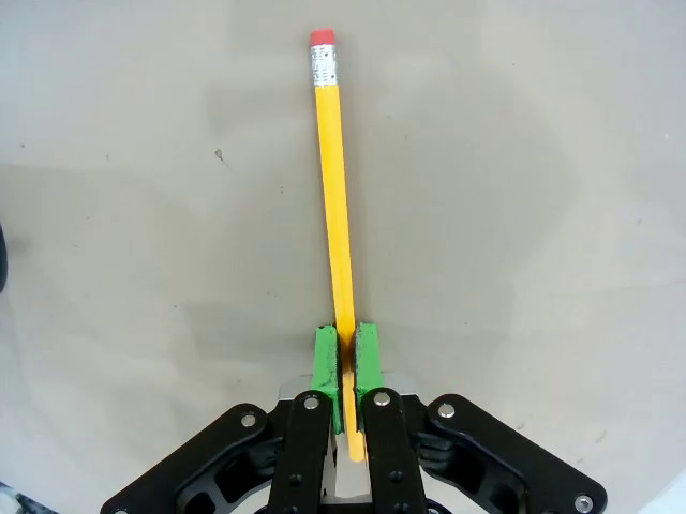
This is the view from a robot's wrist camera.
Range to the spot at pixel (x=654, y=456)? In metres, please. Around 0.229 m.
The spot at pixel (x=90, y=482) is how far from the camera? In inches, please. About 8.6 in.
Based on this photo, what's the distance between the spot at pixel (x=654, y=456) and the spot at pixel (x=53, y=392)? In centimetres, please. 45.1 cm or so.
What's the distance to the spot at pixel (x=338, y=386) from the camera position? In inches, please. 4.6 in or so.
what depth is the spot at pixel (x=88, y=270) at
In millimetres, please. Its depth is about 135 mm.
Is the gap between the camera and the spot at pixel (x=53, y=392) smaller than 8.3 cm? nope
